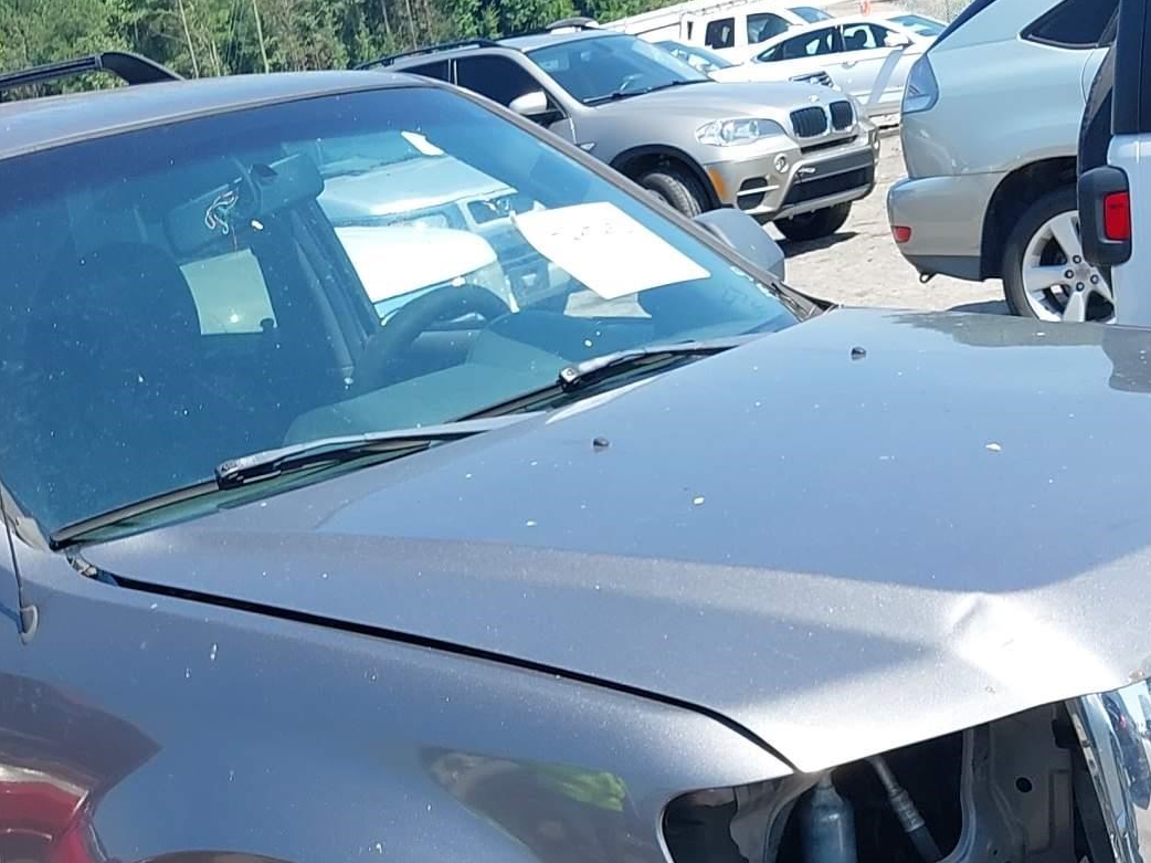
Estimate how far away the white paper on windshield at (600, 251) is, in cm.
402.3
